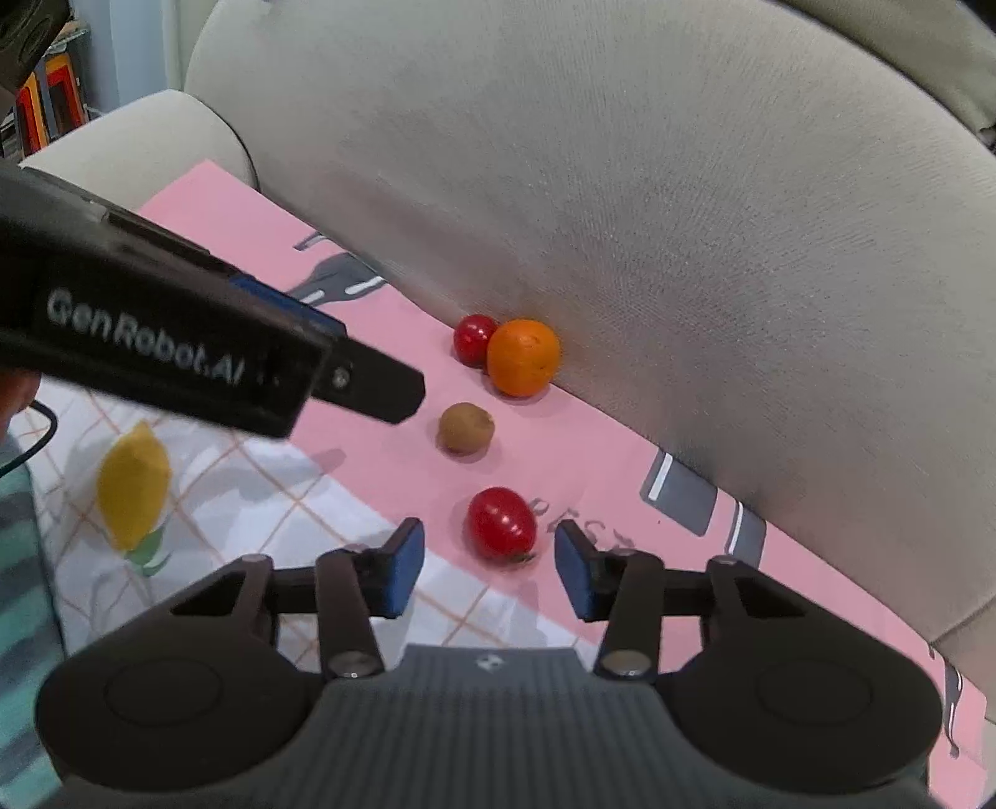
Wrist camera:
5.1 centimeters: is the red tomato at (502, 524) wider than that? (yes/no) no
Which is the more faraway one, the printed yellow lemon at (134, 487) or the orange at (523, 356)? the orange
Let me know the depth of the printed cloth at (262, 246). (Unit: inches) 11.8 inches
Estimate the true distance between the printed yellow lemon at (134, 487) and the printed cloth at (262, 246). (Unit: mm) 197 millimeters
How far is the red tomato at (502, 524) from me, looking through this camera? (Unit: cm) 19.6 centimeters
